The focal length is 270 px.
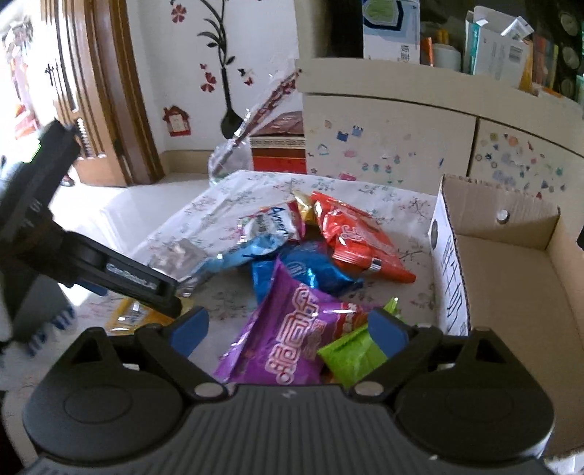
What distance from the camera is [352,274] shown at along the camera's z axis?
0.24 metres

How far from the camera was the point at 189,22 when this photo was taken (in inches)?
29.39

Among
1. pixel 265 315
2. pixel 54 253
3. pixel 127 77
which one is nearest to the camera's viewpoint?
pixel 54 253

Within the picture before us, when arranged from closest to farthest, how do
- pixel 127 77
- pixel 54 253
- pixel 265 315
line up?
pixel 54 253 → pixel 265 315 → pixel 127 77

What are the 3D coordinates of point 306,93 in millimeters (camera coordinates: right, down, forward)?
(26, -232, 368)

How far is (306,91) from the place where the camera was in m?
0.36

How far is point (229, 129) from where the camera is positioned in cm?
102.1

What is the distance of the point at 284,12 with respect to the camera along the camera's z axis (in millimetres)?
639

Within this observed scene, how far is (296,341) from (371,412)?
12.7cm

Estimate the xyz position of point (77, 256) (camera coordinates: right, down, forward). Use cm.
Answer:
(-11.8, 0.6, 11.9)

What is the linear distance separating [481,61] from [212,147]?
1080 mm

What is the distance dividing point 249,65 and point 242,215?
744 millimetres

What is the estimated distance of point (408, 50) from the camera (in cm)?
27.6

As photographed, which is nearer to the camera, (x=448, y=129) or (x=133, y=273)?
(x=133, y=273)

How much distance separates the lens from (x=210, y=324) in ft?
0.79

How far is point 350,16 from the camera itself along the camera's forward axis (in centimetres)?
32.6

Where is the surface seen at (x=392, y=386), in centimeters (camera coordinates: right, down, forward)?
(2.5, 3.4, 5.6)

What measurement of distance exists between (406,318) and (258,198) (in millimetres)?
280

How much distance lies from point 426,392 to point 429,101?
0.37 metres

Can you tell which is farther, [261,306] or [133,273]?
[261,306]

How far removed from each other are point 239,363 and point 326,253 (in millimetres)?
114

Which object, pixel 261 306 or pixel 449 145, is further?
pixel 449 145

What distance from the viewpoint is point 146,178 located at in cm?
119.8
